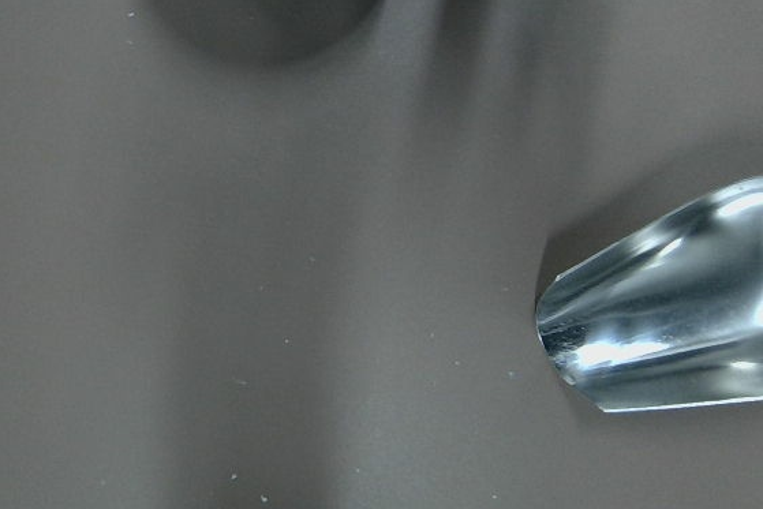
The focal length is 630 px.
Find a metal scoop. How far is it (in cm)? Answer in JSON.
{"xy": [659, 325], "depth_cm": 30.1}
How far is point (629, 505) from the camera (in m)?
0.314
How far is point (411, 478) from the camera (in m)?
0.322
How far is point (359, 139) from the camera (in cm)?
32.3
